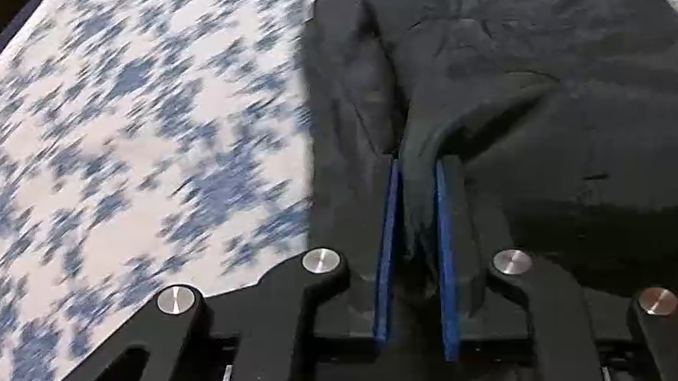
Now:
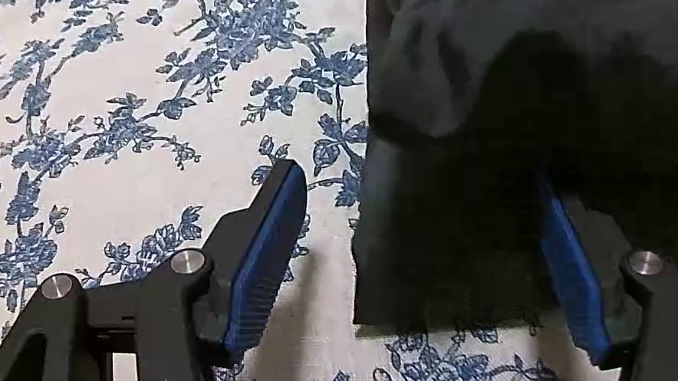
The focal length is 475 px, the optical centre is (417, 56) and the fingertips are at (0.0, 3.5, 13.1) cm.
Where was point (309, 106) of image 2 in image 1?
[270, 256]
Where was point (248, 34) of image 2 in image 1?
[224, 194]
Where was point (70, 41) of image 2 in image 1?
[90, 211]
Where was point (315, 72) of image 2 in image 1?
[275, 226]
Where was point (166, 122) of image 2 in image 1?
[171, 276]
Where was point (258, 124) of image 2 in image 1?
[235, 274]
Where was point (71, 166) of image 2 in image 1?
[110, 315]
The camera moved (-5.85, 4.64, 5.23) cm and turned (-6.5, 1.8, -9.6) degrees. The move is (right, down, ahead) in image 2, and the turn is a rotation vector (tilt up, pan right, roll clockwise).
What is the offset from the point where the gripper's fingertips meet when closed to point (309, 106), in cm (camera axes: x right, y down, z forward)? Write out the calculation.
In image 1: (270, 256)
Lens distortion: too large to triangulate
Depth ≈ 19.1 cm
Right of the camera = (x − centre x) × depth / focal length = (309 − 417) × 19.1 / 475 = -4.3 cm
Down from the camera = (y − centre y) × depth / focal length = (106 − 56) × 19.1 / 475 = 2.0 cm
Offset = (right, down, depth) − fingertips = (-4.3, 2.0, 19.1) − (0.0, 3.5, 13.1) = (-4.3, -1.5, 6.0) cm
If I closed now, would that point be between the fingertips? no
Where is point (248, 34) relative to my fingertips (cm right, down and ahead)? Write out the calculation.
In image 1: (224, 194)
Lens distortion: too large to triangulate
Depth ≈ 22.7 cm
Right of the camera ≈ -8.4 cm
Down from the camera ≈ -1.1 cm
Offset = (right, down, depth) − fingertips = (-8.4, -1.1, 22.7) − (0.0, 3.5, 13.1) = (-8.4, -4.6, 9.6) cm
If I closed now, would that point be between the fingertips? no
